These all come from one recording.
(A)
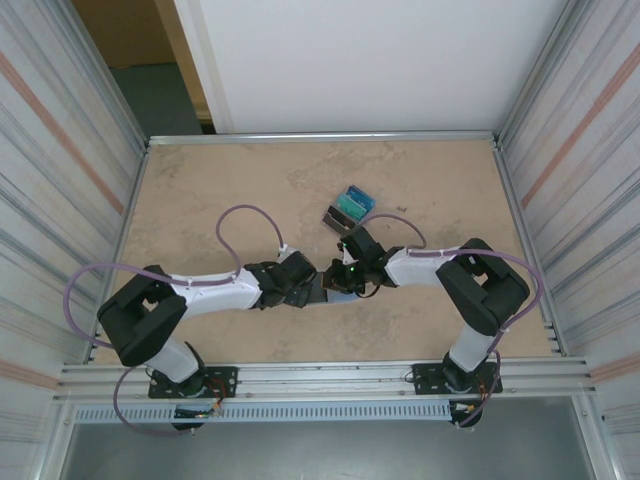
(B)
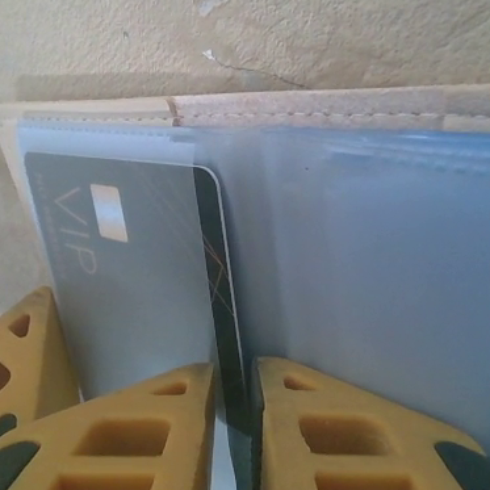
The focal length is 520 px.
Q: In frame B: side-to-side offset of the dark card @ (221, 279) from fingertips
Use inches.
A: left by 0.1
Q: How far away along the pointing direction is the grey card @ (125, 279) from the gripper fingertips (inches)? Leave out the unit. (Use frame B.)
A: 0.6
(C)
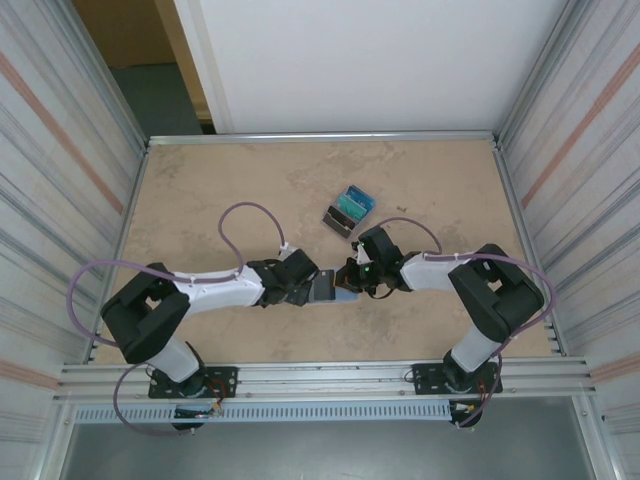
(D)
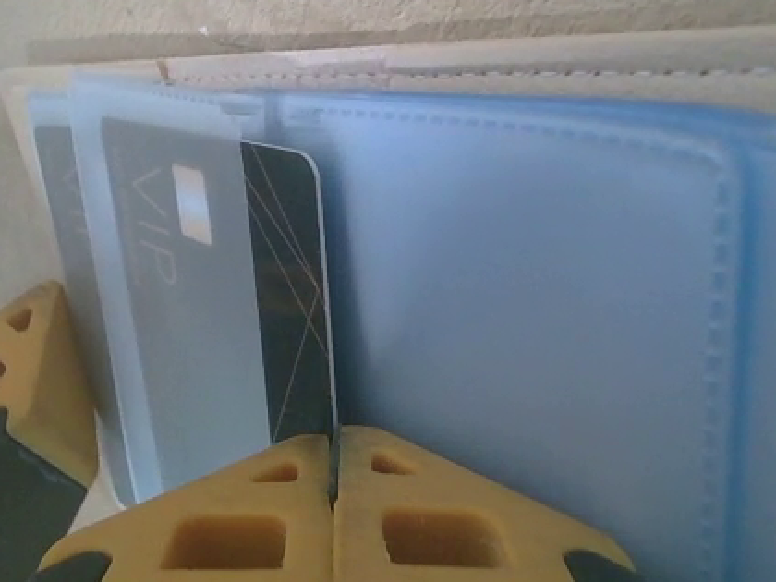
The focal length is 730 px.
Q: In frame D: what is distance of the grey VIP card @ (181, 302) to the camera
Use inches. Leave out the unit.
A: 4.4
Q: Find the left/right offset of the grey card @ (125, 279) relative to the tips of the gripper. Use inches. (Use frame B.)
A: left by 0.9
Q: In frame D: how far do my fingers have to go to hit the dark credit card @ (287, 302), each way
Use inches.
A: left by 0.3, then up by 0.8, then forward by 0.4
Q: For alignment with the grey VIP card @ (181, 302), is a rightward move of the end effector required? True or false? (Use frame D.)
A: false
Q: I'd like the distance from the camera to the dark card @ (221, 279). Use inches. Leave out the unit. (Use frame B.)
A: 3.4
